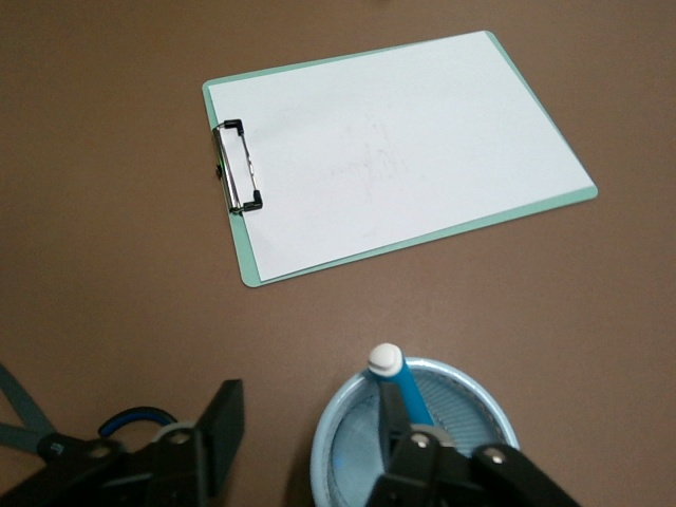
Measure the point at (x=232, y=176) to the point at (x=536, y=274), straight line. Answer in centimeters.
25.5 centimeters
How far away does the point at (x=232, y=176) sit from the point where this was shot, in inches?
13.3 inches
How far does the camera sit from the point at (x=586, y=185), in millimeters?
354 millimeters
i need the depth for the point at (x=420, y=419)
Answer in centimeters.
16.5 centimeters
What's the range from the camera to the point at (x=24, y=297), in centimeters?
29.7 centimeters
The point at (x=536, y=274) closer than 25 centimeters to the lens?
no
